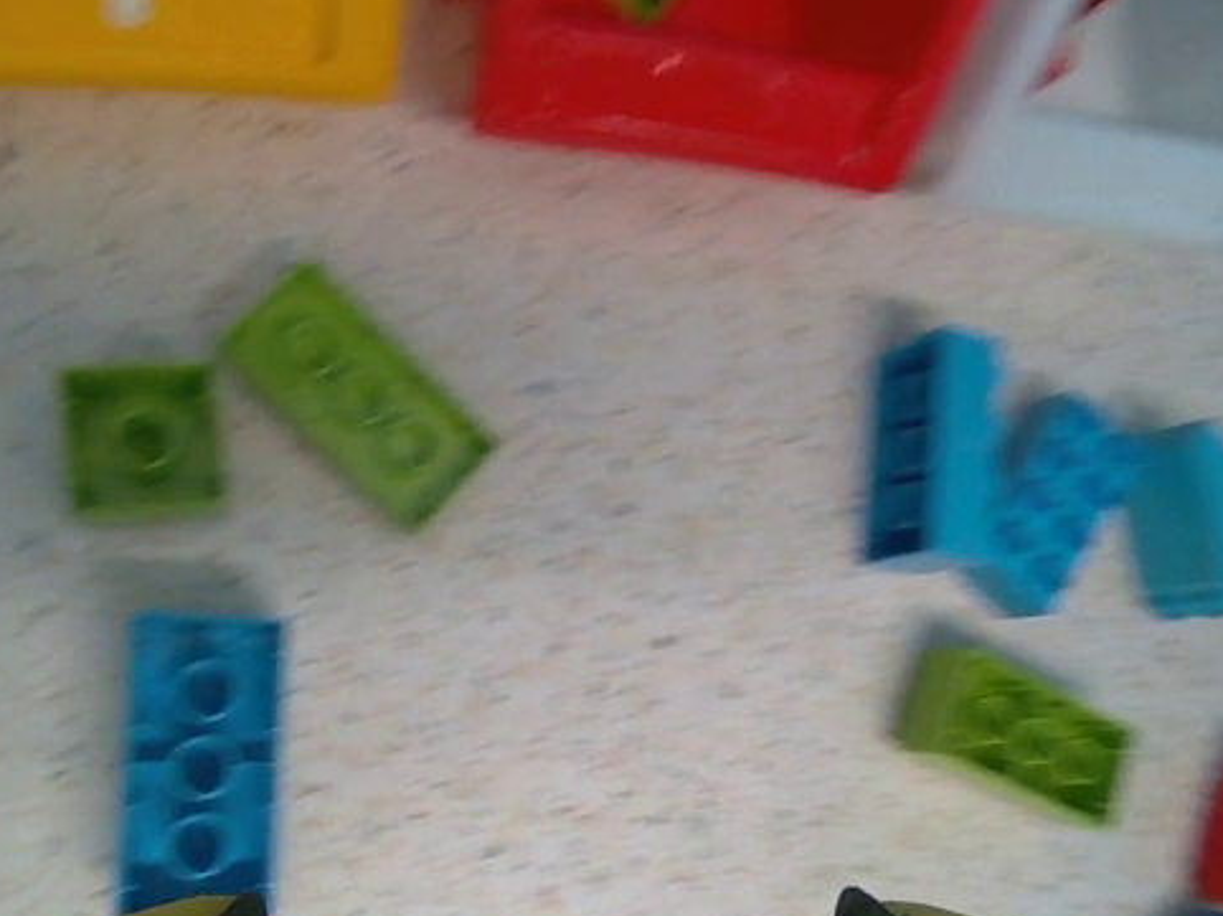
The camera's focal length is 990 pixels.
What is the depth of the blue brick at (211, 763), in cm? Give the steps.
True size ≈ 3.0 cm
Opposite edges: (122, 761), (274, 766)
Size in the image = sqrt((274 - 122)^2 + (766 - 761)^2) = 152 px
Distance = focal length * true size / size in the image = 990 * 3.0 / 152 = 19.5 cm
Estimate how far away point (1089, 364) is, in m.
0.322
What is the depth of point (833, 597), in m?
0.282
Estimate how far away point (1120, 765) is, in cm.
28.3
